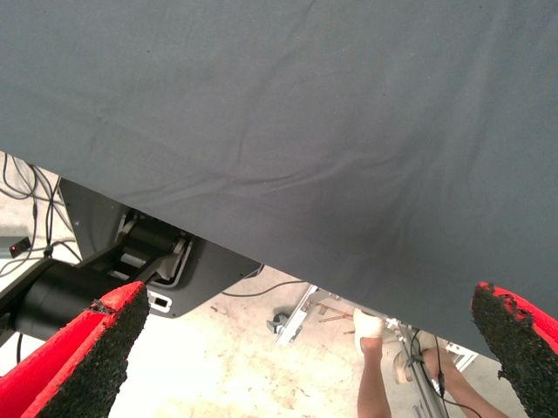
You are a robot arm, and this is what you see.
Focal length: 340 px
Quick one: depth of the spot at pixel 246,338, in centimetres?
126.1

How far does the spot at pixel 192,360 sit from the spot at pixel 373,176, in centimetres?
121.2

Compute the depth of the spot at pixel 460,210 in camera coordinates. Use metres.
0.323

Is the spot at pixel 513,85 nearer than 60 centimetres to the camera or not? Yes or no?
Yes

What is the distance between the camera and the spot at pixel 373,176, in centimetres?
31.3

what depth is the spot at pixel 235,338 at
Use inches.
49.5

